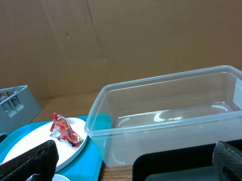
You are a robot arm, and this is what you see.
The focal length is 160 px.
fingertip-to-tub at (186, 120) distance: 7.3 inches
